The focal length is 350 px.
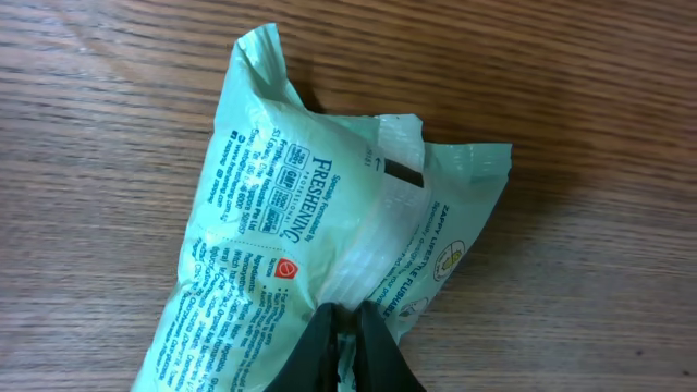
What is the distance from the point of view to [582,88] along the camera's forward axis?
0.373 feet

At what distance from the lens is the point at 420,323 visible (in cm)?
12.5

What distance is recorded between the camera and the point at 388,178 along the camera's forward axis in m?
0.077

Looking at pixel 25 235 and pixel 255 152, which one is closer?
pixel 255 152

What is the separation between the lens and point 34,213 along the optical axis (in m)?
0.097

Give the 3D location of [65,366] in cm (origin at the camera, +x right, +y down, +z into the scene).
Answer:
(-8.8, 5.3, 10.9)

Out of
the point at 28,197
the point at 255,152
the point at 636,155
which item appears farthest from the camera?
the point at 636,155

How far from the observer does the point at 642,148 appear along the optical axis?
0.402ft

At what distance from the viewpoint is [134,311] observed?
10.8 cm

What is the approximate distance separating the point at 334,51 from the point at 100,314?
10.5cm

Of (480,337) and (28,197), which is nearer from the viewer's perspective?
(28,197)

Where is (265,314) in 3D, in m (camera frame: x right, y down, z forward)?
(-0.020, 0.028, 0.085)

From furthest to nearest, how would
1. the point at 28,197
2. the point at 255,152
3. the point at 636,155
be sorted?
1. the point at 636,155
2. the point at 28,197
3. the point at 255,152

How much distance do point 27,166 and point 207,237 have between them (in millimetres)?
59

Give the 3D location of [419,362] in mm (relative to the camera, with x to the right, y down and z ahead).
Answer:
(26, 61, 129)

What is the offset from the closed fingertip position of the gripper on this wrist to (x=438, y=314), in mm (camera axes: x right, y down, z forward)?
(33, 8, 30)

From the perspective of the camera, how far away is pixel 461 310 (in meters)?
0.127

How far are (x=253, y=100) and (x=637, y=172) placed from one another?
0.134 metres

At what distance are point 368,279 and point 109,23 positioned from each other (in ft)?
0.301

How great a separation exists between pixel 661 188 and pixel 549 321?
6.4 cm

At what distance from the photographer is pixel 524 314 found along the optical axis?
0.132m

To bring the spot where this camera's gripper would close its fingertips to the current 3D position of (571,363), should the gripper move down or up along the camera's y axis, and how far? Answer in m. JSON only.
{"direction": "down", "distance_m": 0.034}

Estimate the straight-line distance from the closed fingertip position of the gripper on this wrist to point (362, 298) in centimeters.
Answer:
1.4

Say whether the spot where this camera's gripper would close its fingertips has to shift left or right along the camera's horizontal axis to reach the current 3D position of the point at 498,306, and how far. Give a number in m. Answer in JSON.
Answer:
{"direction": "right", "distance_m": 0.056}

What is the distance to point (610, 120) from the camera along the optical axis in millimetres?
118

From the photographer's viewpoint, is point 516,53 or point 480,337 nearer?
point 516,53

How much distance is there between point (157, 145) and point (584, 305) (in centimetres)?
15.9
